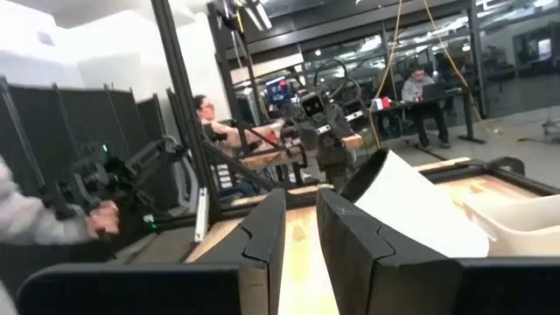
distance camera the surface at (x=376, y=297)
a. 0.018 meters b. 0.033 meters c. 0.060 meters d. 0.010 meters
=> c
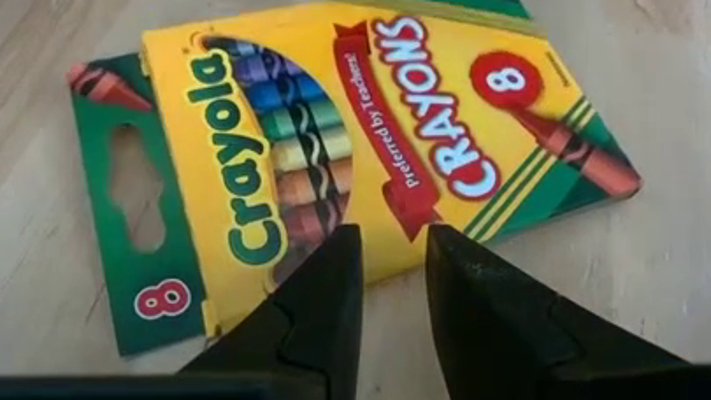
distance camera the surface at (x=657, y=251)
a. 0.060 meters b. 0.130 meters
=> b
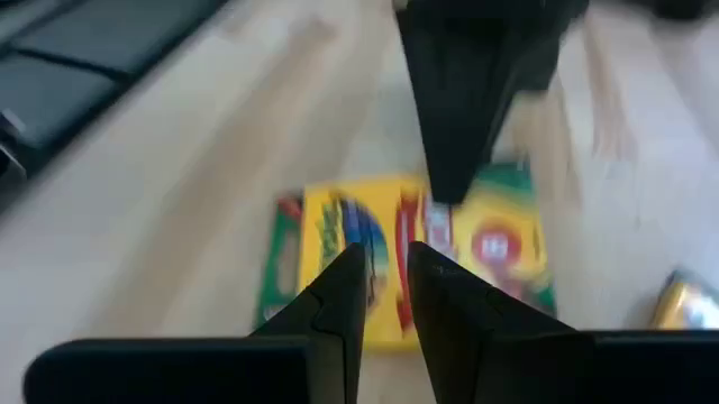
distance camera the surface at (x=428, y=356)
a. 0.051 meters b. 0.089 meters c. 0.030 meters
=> b
